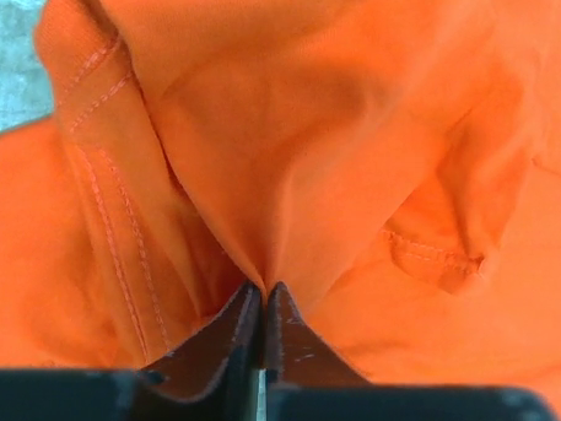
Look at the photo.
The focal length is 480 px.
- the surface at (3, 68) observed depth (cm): 14.6
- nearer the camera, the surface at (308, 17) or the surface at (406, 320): surface at (308, 17)
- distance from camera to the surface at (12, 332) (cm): 16.8
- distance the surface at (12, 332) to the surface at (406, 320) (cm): 16.9
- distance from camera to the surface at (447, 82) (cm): 18.2
